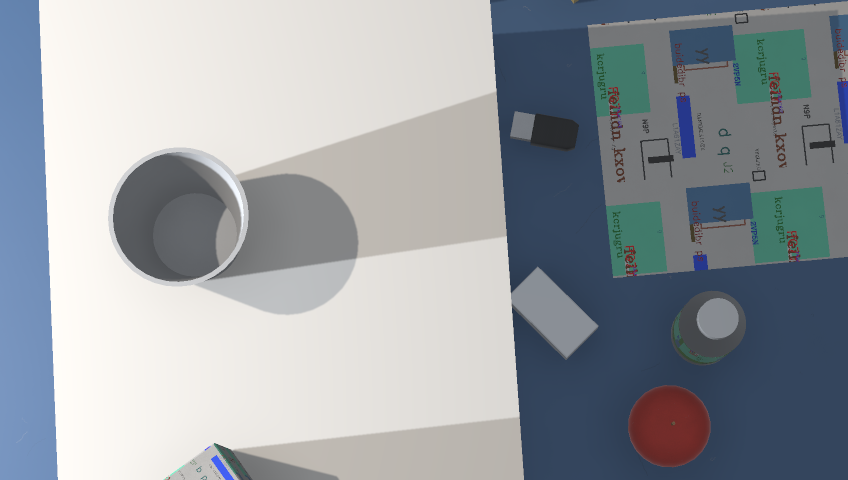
the cup at pixel (178, 217)/the plug at pixel (545, 131) farther from lens: The plug
the box at pixel (552, 313) distance from lens: 1.71 m
Distance (the surface at (807, 166), the plug at pixel (545, 131)): 0.21 m
Distance (the bottle at pixel (708, 328), the cup at pixel (178, 217)): 0.43 m
the surface at (21, 183) ↔ the surface at (799, 197) distance: 0.63 m
